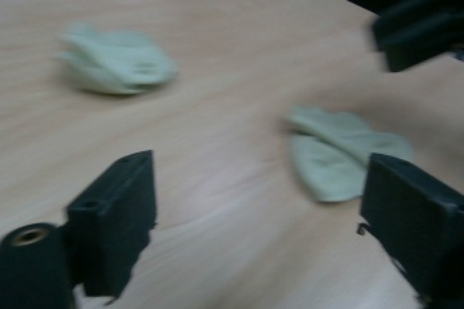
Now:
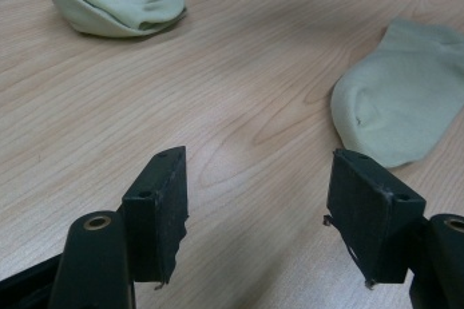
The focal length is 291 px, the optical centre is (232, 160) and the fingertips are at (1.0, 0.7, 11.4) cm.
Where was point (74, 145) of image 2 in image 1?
[57, 184]
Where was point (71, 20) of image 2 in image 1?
[71, 77]
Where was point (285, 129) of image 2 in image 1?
[251, 178]
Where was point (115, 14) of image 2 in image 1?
[110, 75]
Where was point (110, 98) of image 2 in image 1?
[96, 145]
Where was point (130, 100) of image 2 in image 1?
[114, 148]
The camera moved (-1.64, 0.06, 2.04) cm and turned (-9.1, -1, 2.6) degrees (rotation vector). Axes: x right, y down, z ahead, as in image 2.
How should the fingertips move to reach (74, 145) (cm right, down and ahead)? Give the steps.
Match in image 1: (57, 184)
Lens distortion: small
Without the rotation = (57, 184) rotated by (9.1, 1, -2.6) degrees = (64, 145)
Parallax in x = 64 - 74 = -10 px
Pixels from centre = 64 - 232 = -168 px
Depth = (focal length * move right - pixels from centre * move ahead) / parallax = (291 * (-1.64) - (-168) * 2.04) / (-10) = (-477.24 - (-342.72)) / (-10) = -134.52 / (-10) = 13.5 cm
Right of the camera = (x - centre x) * depth / focal length = (74 - 232) * 13.5 / 291 = -7.3 cm
Down from the camera = (y - centre y) * depth / focal length = (145 - 160) * 13.5 / 291 = -0.7 cm
Offset = (right, down, depth) - fingertips = (-7.3, -0.7, 13.5) - (1.0, 0.7, 11.4) = (-8.3, -1.4, 2.1) cm
Would the fingertips close on that exact spot? no
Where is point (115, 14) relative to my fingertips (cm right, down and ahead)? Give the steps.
Match in image 1: (110, 75)
Lens distortion: small
Without the rotation = (110, 75) rotated by (9.1, 1, -2.6) degrees = (104, 29)
Parallax in y = 29 - 14 = 15 px
Pixels from centre = 29 - 160 = -131 px
Depth = (focal length * move down - pixels from centre * move ahead) / parallax = (291 * 0.06 - (-131) * 2.04) / 15 = (17.46 - (-267.24)) / 15 = 284.7 / 15 = 19.0 cm
Right of the camera: about -7.7 cm
Down from the camera: about -9.7 cm
Offset = (right, down, depth) - fingertips = (-7.7, -9.7, 19.0) - (1.0, 0.7, 11.4) = (-8.7, -10.4, 7.6) cm
Would the fingertips close on that exact spot? no
